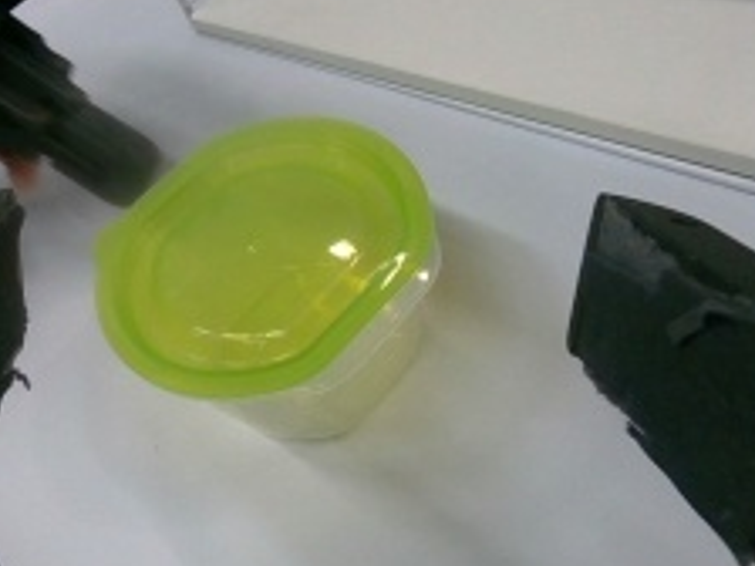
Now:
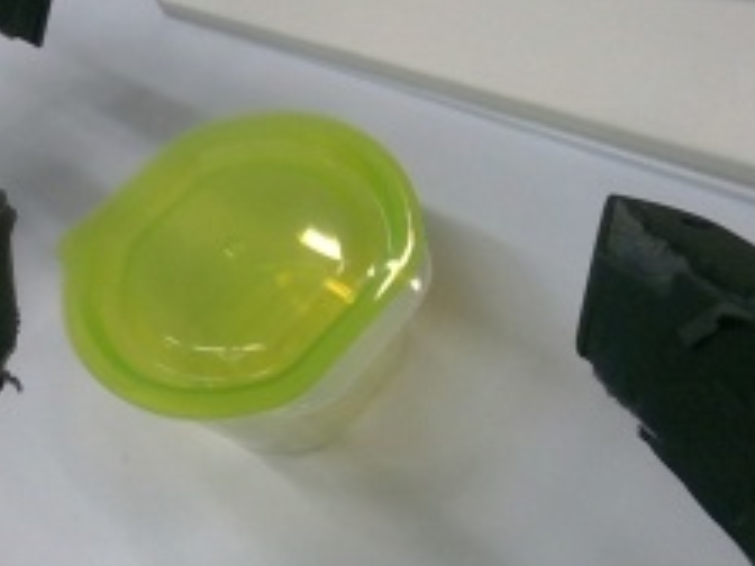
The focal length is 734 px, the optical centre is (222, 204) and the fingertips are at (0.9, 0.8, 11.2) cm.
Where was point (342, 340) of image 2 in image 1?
[353, 327]
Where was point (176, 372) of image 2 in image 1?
[202, 357]
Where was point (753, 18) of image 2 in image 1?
out of view
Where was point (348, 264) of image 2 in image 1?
[362, 257]
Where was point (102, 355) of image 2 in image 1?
[132, 343]
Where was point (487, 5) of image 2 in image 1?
[503, 13]
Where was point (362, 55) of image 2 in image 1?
[382, 65]
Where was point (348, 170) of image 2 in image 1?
[364, 171]
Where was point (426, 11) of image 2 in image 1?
[444, 21]
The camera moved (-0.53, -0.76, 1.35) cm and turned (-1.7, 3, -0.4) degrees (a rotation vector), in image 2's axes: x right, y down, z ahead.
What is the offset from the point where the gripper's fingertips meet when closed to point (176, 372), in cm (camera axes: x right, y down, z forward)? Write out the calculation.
Same point in image 1: (202, 357)
Lens distortion: small
With the camera's turn undone = (202, 357) rotated by (1.7, -3, 0.4) degrees = (163, 335)
Parallax in y = 335 − 372 = -37 px
Pixels from centre = 335 − 204 = 131 px
Depth = (focal length × move down − pixels from centre × move ahead) / parallax = (734 × (-0.76) − 131 × 1.35) / (-37) = (-557.84 − 176.85) / (-37) = -734.69 / (-37) = 19.9 cm
Right of the camera = (x − centre x) × depth / focal length = (176 − 222) × 19.9 / 734 = -1.2 cm
Down from the camera = (y − centre y) × depth / focal length = (372 − 204) × 19.9 / 734 = 4.6 cm
Offset = (right, down, depth) − fingertips = (-1.2, 4.6, 19.9) − (0.9, 0.8, 11.2) = (-2.1, 3.8, 8.7) cm
If I closed now, would that point be between the fingertips? no
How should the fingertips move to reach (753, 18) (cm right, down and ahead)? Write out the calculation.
Same point in image 1: out of view, so can't triangulate
Estimated depth ≈ 25.4 cm
Right of the camera ≈ 18.6 cm
Down from the camera ≈ -6.5 cm
Offset = (right, down, depth) − fingertips = (18.6, -6.5, 25.4) − (0.9, 0.8, 11.2) = (17.7, -7.3, 14.2) cm
If I closed now, would that point be between the fingertips? no
